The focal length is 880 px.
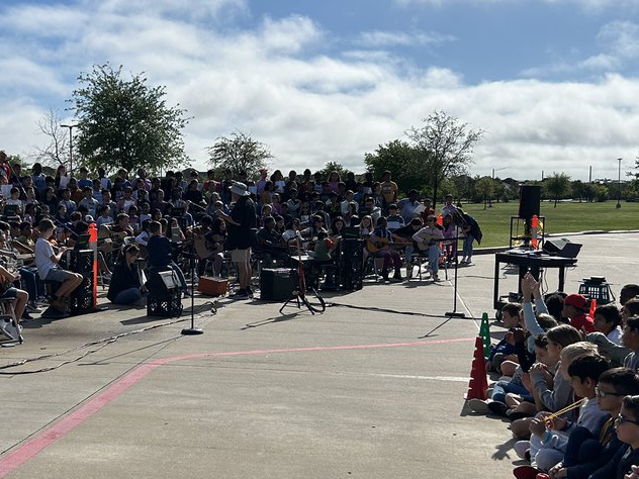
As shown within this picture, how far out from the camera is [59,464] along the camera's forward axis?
638 cm

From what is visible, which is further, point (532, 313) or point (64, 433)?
point (532, 313)

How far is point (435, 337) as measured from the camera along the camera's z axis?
45.3 ft

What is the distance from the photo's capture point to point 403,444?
746 cm

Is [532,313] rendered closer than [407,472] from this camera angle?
No

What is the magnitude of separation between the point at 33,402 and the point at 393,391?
383 centimetres

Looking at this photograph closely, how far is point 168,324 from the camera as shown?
14.2 meters

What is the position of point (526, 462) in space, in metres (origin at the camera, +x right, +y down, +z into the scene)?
(1.60, 1.74, 7.03)

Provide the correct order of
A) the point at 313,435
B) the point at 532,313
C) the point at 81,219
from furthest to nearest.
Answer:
1. the point at 81,219
2. the point at 532,313
3. the point at 313,435

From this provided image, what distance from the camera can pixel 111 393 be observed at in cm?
890

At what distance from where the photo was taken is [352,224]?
22.1 metres

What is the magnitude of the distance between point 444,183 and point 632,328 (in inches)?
2328

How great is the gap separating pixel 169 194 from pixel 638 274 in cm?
1281

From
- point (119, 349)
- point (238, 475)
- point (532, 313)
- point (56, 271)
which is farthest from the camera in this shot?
point (56, 271)

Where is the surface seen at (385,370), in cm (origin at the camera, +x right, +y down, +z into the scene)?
(80, 161, 1091)

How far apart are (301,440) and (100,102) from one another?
38477 mm

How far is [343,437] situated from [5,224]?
10.2 m

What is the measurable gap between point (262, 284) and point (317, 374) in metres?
7.79

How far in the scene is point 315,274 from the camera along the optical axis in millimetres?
19234

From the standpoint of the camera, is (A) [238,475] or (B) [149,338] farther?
(B) [149,338]

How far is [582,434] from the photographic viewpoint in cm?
610

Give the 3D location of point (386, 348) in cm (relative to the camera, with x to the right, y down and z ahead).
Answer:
(94, 155, 1263)

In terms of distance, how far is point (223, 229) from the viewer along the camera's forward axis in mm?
21245
